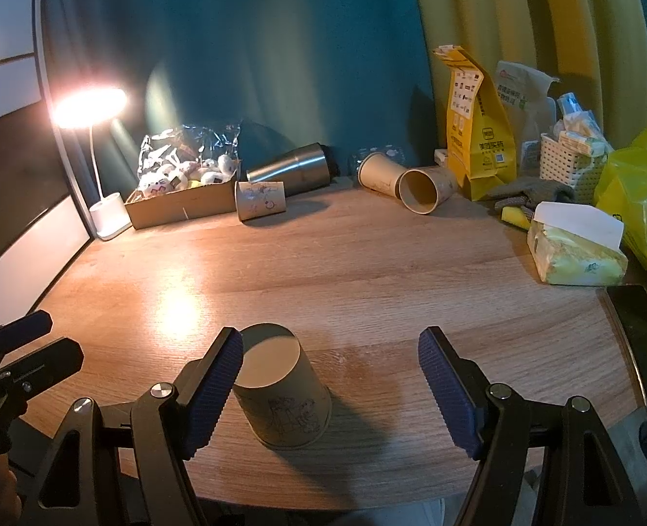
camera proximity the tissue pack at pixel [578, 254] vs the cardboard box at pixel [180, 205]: The tissue pack
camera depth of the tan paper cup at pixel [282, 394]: 17 cm
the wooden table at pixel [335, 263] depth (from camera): 38 cm
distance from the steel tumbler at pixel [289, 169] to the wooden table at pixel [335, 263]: 25 cm
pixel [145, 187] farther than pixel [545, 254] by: 24 cm
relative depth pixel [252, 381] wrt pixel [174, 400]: 9 cm
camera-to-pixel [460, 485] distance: 15 cm
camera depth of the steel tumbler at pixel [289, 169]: 54 cm
